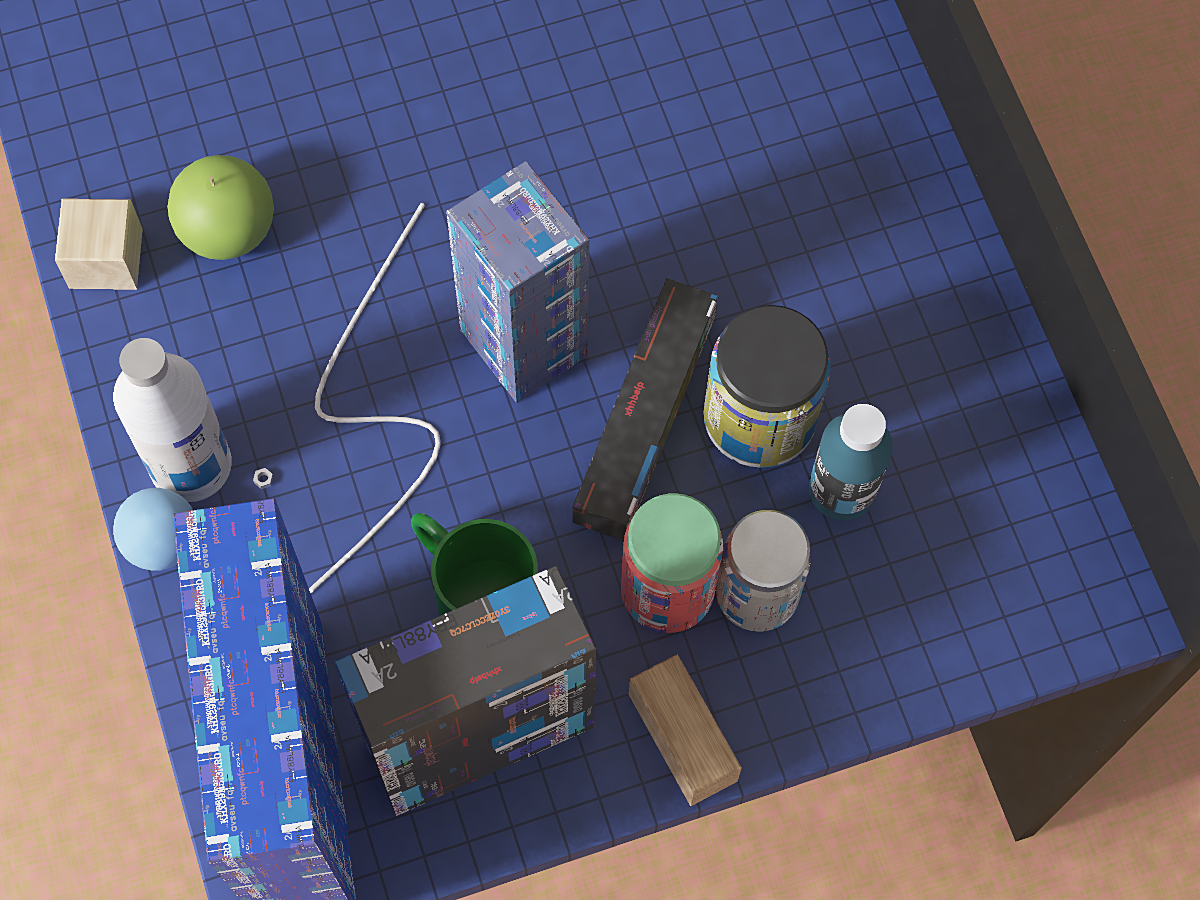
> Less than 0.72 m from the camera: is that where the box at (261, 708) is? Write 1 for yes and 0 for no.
0
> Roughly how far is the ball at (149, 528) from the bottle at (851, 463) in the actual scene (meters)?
The vector from the ball at (149, 528) to the bottle at (851, 463) has a length of 0.50 m.
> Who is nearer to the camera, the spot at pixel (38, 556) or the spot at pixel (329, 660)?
Of the spot at pixel (38, 556) and the spot at pixel (329, 660), nearest the camera position is the spot at pixel (329, 660).
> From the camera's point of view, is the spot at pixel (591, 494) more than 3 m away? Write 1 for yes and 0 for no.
0
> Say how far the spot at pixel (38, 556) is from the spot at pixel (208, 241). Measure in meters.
The distance separating the spot at pixel (38, 556) and the spot at pixel (208, 241) is roughly 0.78 m.
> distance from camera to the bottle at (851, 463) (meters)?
Relative to the camera, the bottle at (851, 463) sits at a depth of 1.52 m.
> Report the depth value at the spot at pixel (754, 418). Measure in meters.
The scene depth at the spot at pixel (754, 418) is 1.53 m.
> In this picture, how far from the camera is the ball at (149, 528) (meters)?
The ball at (149, 528) sits 1.54 m from the camera.
